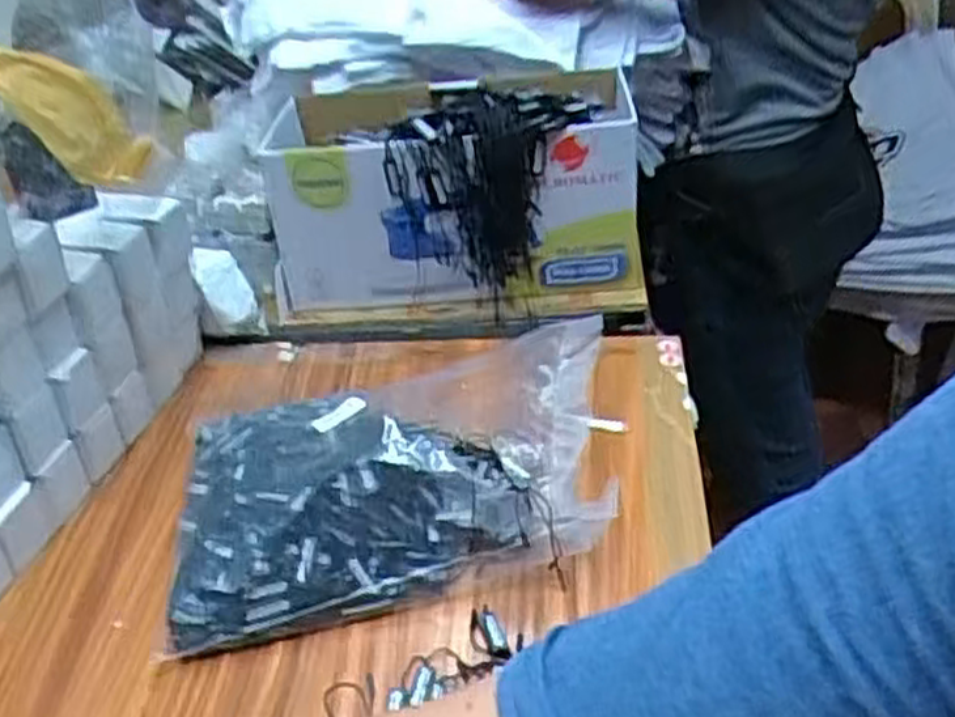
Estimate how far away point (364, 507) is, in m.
0.556
